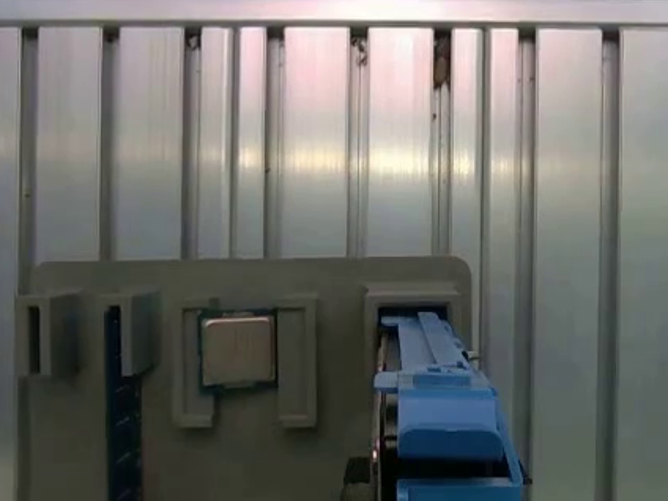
What's the camera depth reading for the small square silver chip at (237, 350)? No need to be exact.
=> Roughly 287 millimetres.
Depth to the point at (229, 123), please. No need to be exact.
=> Roughly 306 millimetres.
what is distance between the grey holder at (95, 487) and the disk at (441, 443)
No need to be exact.
=> Roughly 247 millimetres.
Report the depth value at the grey holder at (95, 487). No need to be exact.
=> Roughly 304 millimetres.
Camera-wise, the point at (366, 449) or the disk at (441, 443), which is closer?
=> The disk at (441, 443).
what is distance of the point at (180, 285) to the camera
No need to be exact.
=> Roughly 298 millimetres.
Taking depth into account, what's the distance between the small square silver chip at (237, 350) and the point at (180, 285)? No need to be exact.
=> Roughly 41 millimetres.
Straight-line distance, the point at (229, 123) to the point at (547, 139)? No need to be exact.
=> Roughly 153 millimetres.
